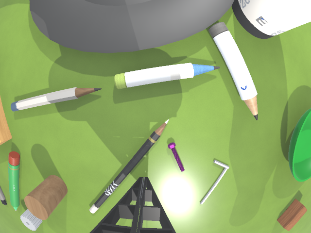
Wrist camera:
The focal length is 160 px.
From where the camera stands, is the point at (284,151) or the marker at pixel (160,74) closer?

The marker at pixel (160,74)

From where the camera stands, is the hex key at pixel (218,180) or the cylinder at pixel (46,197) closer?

The cylinder

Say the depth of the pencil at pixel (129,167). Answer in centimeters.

13.9 cm

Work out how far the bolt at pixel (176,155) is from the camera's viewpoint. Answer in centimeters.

14.0 cm

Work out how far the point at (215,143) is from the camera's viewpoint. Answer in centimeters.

14.4 cm

